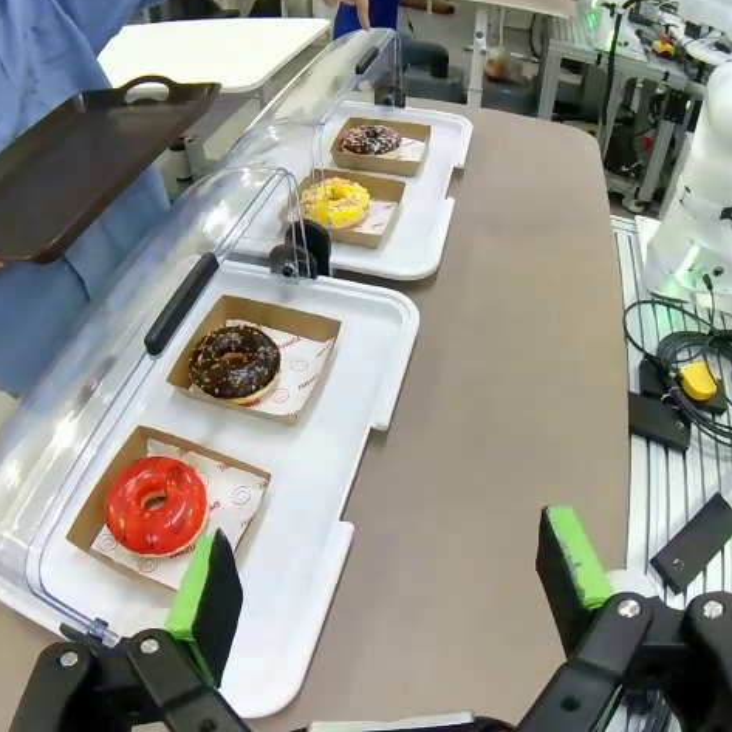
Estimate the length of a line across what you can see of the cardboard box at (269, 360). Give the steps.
Physical size ~ 14.5 cm
Endpoints: (188, 339), (323, 374)
Apparent size = sqrt((323 - 188)**2 + (374 - 339)**2) = 139 px
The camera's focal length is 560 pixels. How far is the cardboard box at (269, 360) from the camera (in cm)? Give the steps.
Distance from the camera = focal length * physical size / apparent size = 560 * 14.5 / 139 = 58.4 cm
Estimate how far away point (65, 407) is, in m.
0.331
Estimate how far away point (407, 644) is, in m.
0.408
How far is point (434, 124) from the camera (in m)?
0.908
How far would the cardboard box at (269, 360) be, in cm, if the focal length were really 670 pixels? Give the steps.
Distance from the camera = focal length * physical size / apparent size = 670 * 14.5 / 139 = 69.9 cm
